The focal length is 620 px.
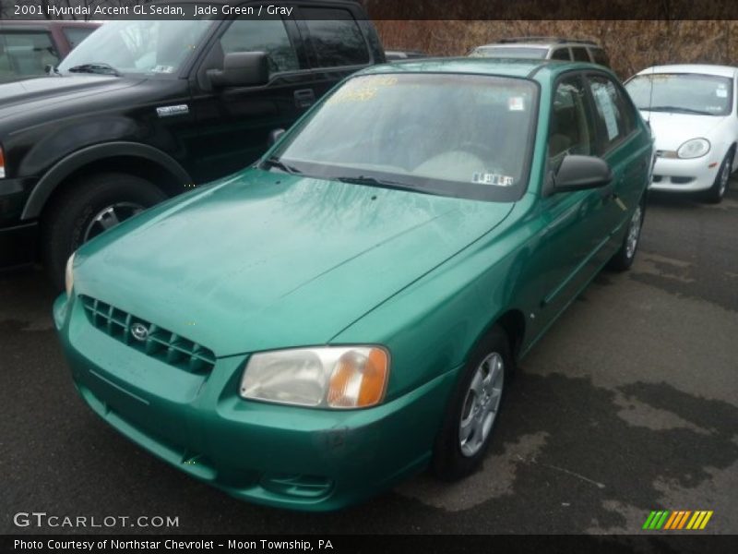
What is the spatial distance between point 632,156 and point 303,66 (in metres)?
2.64

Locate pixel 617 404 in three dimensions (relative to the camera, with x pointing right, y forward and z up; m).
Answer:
(1.27, 3.17, -0.66)

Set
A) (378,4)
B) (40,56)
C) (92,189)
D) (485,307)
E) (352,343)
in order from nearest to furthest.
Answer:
(352,343), (485,307), (92,189), (40,56), (378,4)

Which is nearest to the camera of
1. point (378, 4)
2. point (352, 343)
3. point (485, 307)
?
point (352, 343)

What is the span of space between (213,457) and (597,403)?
6.75 feet

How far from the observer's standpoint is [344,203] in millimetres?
2764

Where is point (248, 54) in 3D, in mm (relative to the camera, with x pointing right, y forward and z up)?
(-811, 4160, 1494)

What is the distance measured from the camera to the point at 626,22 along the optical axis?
1627cm

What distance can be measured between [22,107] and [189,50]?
1.21 meters

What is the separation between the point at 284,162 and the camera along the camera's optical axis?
3.33 meters

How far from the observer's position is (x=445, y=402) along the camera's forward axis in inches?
84.2

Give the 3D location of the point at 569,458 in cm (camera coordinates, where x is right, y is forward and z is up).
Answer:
(89, 273, -80)

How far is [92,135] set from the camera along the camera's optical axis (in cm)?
369

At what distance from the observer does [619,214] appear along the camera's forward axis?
13.4ft

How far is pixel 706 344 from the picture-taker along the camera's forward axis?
3.84 metres

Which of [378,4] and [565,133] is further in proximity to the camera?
[378,4]

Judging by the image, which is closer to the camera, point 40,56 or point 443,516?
point 443,516

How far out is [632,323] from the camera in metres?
4.12

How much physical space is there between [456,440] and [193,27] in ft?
12.0

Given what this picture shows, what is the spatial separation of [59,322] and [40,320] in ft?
5.01

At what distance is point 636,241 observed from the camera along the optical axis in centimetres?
511

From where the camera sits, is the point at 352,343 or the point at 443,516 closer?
the point at 352,343

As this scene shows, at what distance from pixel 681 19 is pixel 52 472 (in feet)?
57.9
